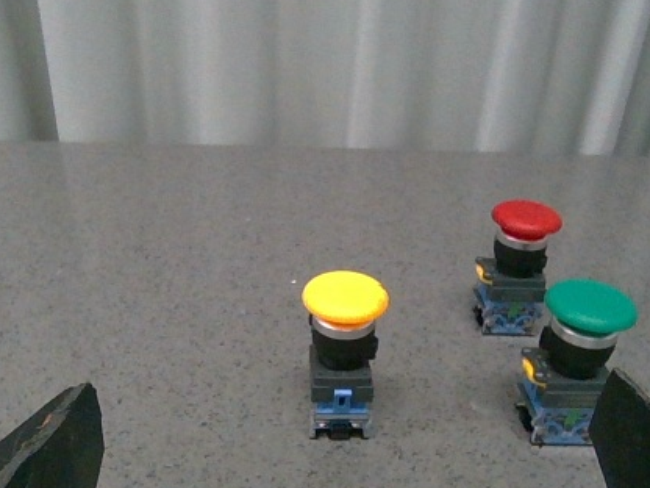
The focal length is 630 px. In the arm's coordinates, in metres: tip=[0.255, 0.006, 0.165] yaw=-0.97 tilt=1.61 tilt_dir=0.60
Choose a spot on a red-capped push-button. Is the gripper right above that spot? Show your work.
Red-capped push-button: pixel (525, 219)
Spot straight below the gripper: below the picture
Error right in the picture ~ 0.129 m
Error up in the picture ~ 0.238 m
Picture right, in the arm's axes = (cos(yaw), sin(yaw)) = (cos(-0.97), sin(-0.97)) = (0.565, -0.825)
Picture up, in the arm's axes = (-sin(yaw), cos(yaw)) = (0.825, 0.565)
Move = error right * picture right + error up * picture up = 0.129 * (0.565, -0.825) + 0.238 * (0.825, 0.565) = (0.269, 0.028) m
New position = tip + move = (0.255, 0.006) + (0.269, 0.028) = (0.524, 0.034) m
Length of the move = sqrt(0.269**2 + 0.028**2) = 0.270 m
Lined up (within 0.02 m)? 0.270 >= 0.02, so no
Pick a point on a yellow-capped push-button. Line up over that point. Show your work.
Yellow-capped push-button: pixel (341, 297)
Spot straight below the gripper: below the picture
Error right in the picture ~ 0.019 m
Error up in the picture ~ 0.158 m
Picture right, in the arm's axes = (cos(yaw), sin(yaw)) = (cos(-0.97), sin(-0.97)) = (0.565, -0.825)
Picture up, in the arm's axes = (-sin(yaw), cos(yaw)) = (0.825, 0.565)
Move = error right * picture right + error up * picture up = 0.019 * (0.565, -0.825) + 0.158 * (0.825, 0.565) = (0.141, 0.074) m
New position = tip + move = (0.255, 0.006) + (0.141, 0.074) = (0.396, 0.080) m
Length of the move = sqrt(0.141**2 + 0.074**2) = 0.159 m
Already lined up (within 0.02 m)? 0.159 >= 0.02, so no
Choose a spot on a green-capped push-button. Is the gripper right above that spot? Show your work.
Green-capped push-button: pixel (588, 305)
Spot straight below the gripper: below the picture
Error right in the picture ~ 0.127 m
Error up in the picture ~ 0.152 m
Picture right, in the arm's axes = (cos(yaw), sin(yaw)) = (cos(-0.97), sin(-0.97)) = (0.565, -0.825)
Picture up, in the arm's axes = (-sin(yaw), cos(yaw)) = (0.825, 0.565)
Move = error right * picture right + error up * picture up = 0.127 * (0.565, -0.825) + 0.152 * (0.825, 0.565) = (0.197, -0.019) m
New position = tip + move = (0.255, 0.006) + (0.197, -0.019) = (0.452, -0.013) m
Length of the move = sqrt(0.197**2 + (-0.019)**2) = 0.198 m
Lined up (within 0.02 m)? 0.198 >= 0.02, so no
